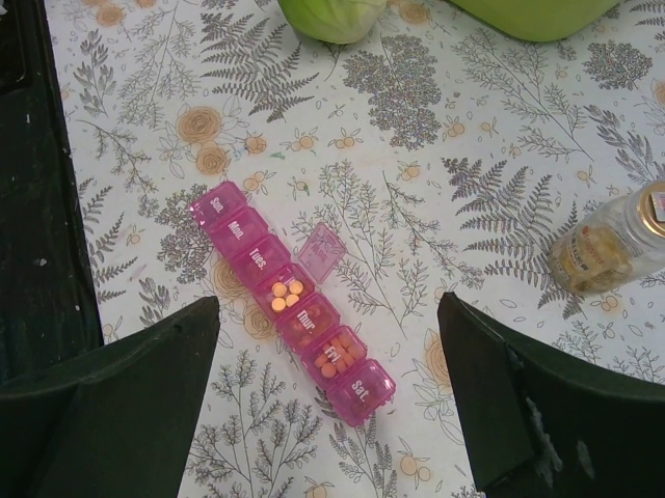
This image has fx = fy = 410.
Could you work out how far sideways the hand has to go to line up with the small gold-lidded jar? Right 17 cm
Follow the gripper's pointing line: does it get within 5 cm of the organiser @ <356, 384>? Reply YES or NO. NO
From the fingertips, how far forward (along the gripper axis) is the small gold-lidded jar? 8 cm
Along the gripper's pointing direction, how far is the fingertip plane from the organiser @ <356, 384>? 2 cm
